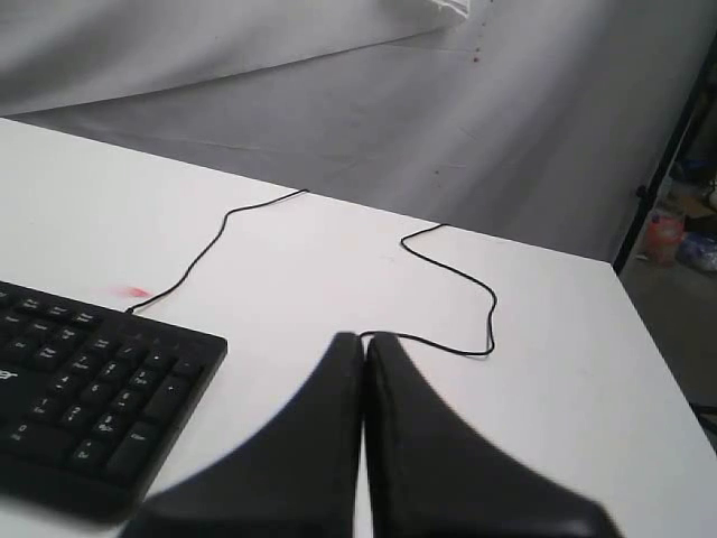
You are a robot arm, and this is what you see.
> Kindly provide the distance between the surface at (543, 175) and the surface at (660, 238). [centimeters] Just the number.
165.6
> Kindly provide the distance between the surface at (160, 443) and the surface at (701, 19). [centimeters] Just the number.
117.2
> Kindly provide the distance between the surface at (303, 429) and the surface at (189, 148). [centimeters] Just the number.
119.3
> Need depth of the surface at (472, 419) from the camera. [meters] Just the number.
0.401
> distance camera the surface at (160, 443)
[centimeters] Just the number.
30.7
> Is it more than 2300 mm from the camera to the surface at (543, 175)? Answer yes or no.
No.
